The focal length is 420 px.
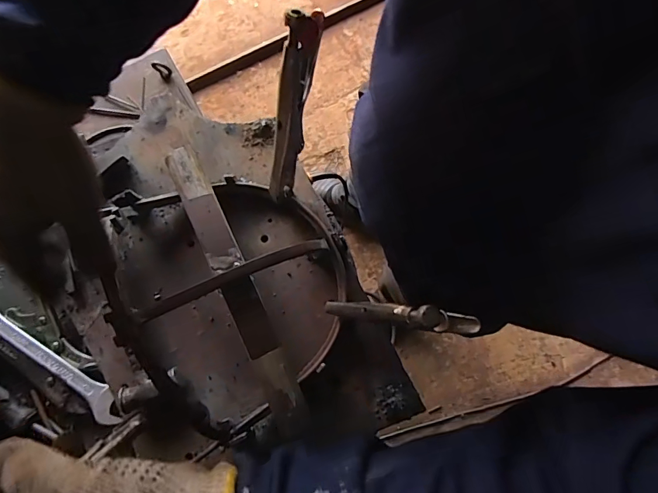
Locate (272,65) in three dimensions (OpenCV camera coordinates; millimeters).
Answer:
(-184, -582, 1369)

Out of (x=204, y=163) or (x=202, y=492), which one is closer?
(x=202, y=492)

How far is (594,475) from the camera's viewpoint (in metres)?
0.218

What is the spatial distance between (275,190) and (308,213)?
5.2 centimetres

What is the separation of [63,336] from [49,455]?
0.851 ft

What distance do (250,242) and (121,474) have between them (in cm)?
25.8

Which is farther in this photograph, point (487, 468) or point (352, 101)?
point (352, 101)

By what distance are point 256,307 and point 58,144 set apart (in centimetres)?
17.6

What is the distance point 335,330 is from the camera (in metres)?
0.412

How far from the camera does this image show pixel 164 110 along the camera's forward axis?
463mm

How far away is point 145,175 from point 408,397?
358 millimetres

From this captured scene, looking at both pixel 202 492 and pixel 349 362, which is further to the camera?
pixel 349 362

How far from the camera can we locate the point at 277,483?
0.240 metres

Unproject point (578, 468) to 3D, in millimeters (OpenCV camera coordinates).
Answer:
(131, 117, 224)

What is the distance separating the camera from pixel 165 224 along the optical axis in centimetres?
44.4

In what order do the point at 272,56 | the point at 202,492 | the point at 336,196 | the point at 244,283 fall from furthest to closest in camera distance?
the point at 272,56, the point at 336,196, the point at 244,283, the point at 202,492

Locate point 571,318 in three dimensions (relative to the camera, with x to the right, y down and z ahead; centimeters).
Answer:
(13.5, 4.1, 24.1)

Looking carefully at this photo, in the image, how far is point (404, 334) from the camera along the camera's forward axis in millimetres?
1193

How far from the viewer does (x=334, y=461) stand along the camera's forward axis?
0.828 ft

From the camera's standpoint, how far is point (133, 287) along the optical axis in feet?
1.398

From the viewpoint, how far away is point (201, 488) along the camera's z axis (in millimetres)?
228

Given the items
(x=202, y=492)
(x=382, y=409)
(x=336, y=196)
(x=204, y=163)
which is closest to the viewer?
(x=202, y=492)

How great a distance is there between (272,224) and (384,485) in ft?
0.896
